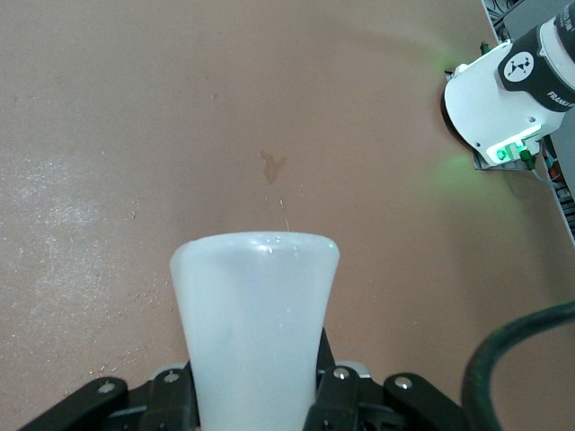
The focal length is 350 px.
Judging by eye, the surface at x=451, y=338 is 43.0 centimetres from the camera.
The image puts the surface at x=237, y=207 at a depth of 36.0 centimetres.
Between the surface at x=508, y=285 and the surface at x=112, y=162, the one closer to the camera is the surface at x=112, y=162.
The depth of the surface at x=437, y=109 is 56.4 centimetres.
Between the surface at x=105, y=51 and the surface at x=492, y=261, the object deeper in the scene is the surface at x=492, y=261.
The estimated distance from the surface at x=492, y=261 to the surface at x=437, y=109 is 25.4 centimetres.
